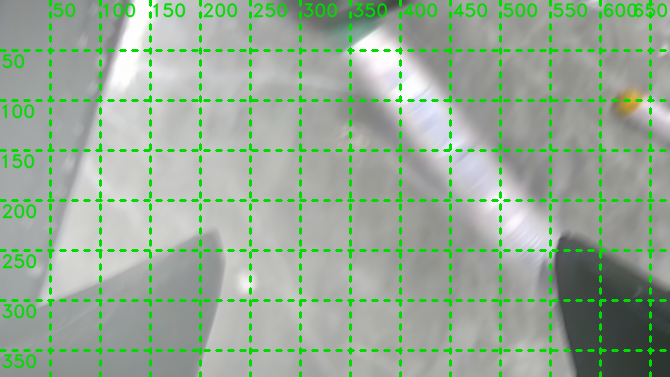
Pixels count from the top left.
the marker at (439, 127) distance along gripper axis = 2.8 cm
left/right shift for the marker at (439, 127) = 1.4 cm to the right
